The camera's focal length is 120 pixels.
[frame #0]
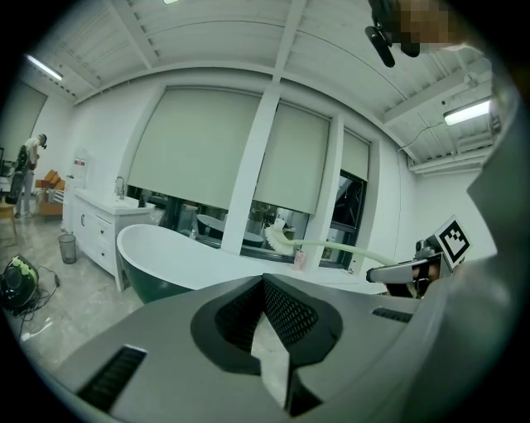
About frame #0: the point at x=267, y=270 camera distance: 3.7 feet
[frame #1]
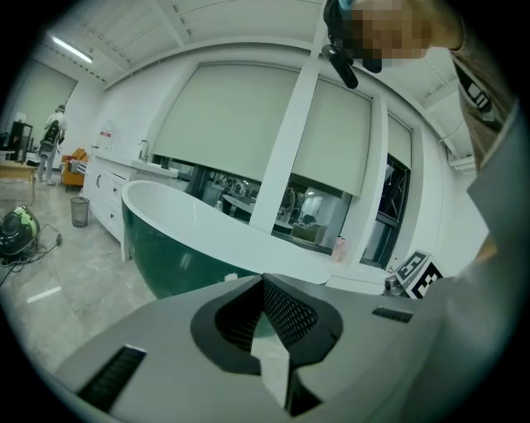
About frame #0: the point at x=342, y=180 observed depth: 5.3 feet
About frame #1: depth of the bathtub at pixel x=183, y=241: 1.2 feet
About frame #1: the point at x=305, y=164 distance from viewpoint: 3.7 feet
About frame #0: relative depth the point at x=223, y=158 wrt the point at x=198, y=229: -0.7 feet
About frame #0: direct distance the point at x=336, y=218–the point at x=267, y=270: 4.1 feet
